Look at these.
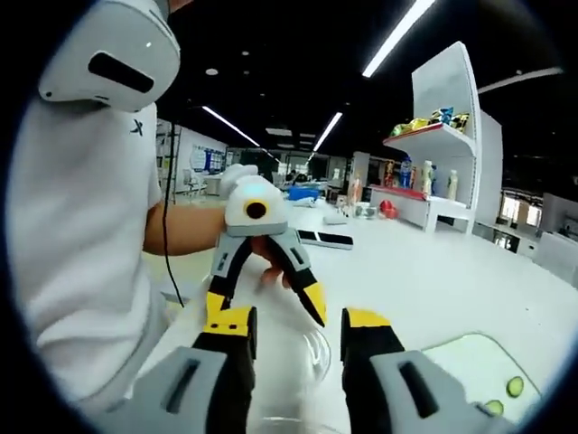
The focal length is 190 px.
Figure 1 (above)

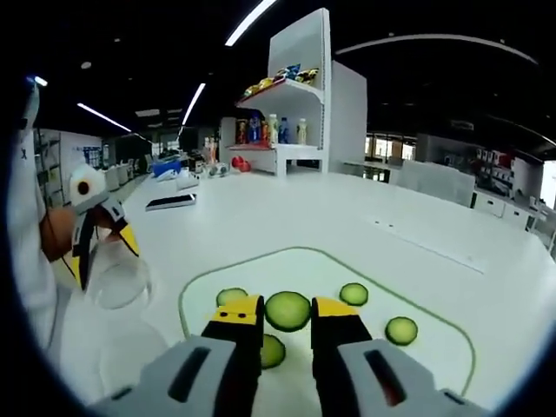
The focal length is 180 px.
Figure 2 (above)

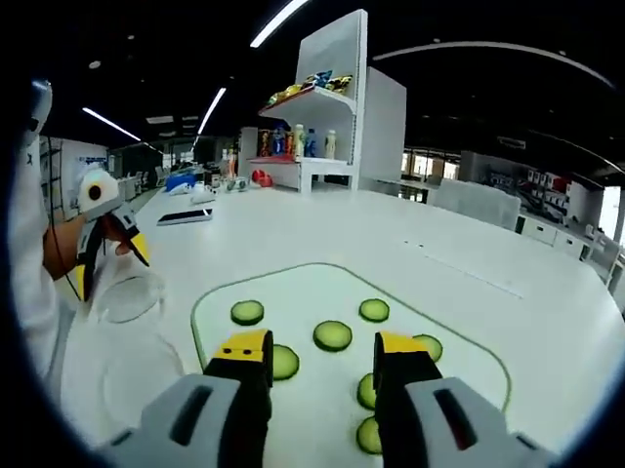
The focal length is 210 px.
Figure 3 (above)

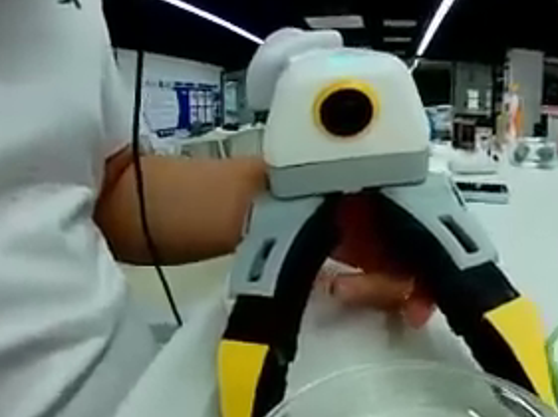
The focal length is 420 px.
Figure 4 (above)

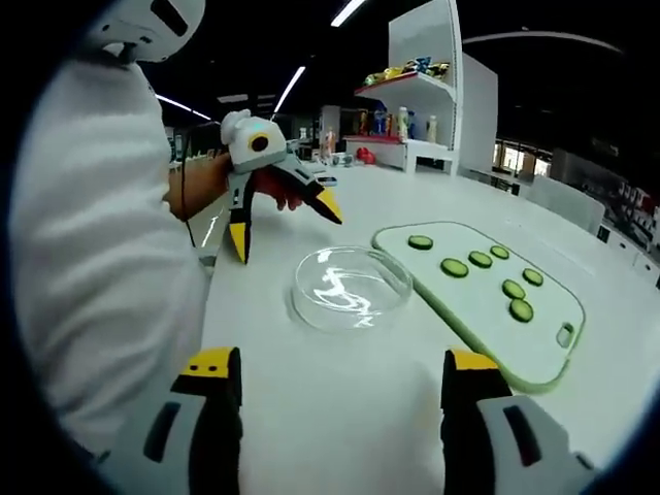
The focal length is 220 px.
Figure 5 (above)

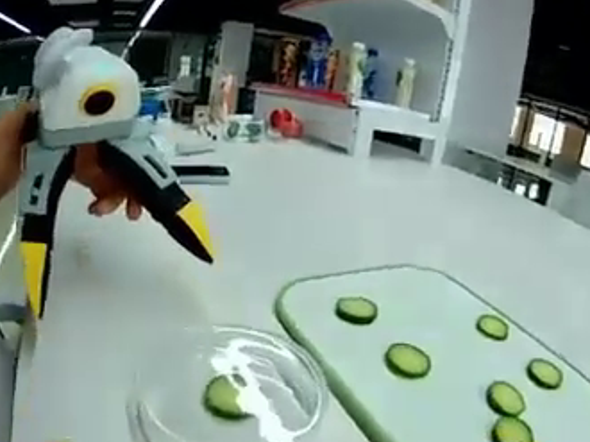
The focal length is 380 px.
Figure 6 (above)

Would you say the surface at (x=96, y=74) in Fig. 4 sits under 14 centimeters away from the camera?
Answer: Nope
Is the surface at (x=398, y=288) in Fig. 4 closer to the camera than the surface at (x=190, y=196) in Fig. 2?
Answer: Yep
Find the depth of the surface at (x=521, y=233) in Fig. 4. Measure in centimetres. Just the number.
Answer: 34
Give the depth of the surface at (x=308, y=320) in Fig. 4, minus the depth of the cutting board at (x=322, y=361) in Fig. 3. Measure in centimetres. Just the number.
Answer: 9
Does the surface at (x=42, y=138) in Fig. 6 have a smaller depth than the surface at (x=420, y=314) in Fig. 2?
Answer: Nope
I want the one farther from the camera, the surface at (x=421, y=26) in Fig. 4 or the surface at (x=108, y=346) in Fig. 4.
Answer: surface at (x=421, y=26) in Fig. 4
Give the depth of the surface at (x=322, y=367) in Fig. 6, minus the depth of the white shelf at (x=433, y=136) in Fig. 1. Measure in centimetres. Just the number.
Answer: -54
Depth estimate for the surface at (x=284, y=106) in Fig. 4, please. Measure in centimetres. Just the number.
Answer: 18
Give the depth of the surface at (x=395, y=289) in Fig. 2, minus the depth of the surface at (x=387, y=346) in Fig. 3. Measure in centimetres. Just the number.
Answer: 9
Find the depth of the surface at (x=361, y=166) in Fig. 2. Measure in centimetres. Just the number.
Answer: 258
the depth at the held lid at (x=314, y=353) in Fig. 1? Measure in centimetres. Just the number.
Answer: 15
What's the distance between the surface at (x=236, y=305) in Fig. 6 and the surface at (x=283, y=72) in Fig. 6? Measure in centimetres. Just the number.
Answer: 135
